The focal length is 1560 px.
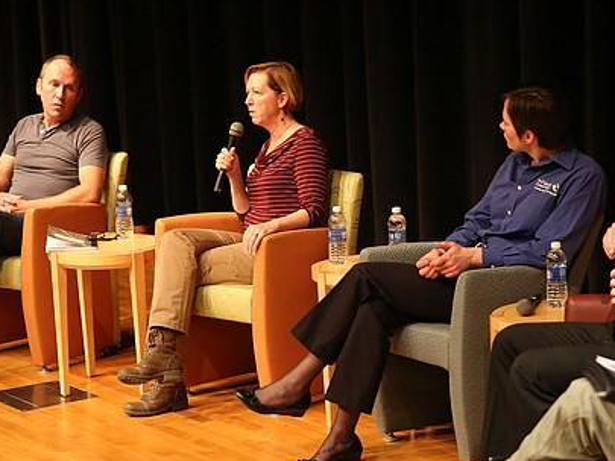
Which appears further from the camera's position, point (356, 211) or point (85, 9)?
point (85, 9)

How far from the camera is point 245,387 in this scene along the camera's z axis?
5.63 meters

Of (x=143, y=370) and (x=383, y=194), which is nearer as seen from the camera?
(x=143, y=370)

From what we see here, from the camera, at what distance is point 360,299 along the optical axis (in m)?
4.65

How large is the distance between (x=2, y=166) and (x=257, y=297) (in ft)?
5.21

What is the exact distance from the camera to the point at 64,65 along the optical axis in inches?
239

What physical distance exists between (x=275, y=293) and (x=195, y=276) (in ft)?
1.04

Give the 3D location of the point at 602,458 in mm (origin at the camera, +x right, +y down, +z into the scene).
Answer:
(605, 470, 3187)

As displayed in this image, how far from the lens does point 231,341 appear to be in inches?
225

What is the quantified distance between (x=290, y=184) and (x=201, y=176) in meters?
2.34

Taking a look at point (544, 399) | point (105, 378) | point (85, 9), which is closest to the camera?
point (544, 399)

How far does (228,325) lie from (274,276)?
1.80 feet

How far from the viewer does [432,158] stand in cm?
616

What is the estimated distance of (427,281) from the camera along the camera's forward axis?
15.3ft

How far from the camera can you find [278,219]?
5.34 m

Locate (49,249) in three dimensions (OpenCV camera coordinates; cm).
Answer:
(-93, 7, 567)

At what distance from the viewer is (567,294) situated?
14.7 ft

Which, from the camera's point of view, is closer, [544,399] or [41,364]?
[544,399]

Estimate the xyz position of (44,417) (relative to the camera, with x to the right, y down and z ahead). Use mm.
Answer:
(-901, 644, 5370)

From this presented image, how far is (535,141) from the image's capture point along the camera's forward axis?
463cm

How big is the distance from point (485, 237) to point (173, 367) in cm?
120

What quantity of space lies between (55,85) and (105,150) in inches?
12.5

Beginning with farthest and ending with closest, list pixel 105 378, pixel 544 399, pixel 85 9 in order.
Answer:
pixel 85 9, pixel 105 378, pixel 544 399
